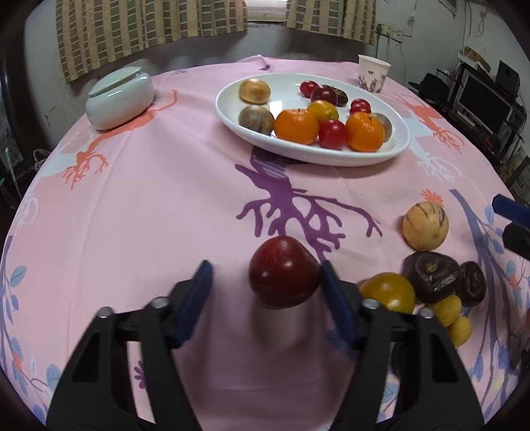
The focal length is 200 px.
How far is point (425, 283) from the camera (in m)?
0.095
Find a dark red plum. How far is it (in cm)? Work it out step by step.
Location: (283, 273)
Endpoints: (252, 291), (312, 255)
Size in the image = √((312 − 252)² + (291 − 255)²) = 70 px
Actual size ≈ 3.7 cm
Distance = focal length × actual size / size in the image = 200 × 3.7 / 70 = 10.6 cm
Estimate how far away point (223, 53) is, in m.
0.722
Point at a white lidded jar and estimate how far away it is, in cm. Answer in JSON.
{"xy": [119, 98], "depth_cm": 22.4}
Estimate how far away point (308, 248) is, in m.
0.136
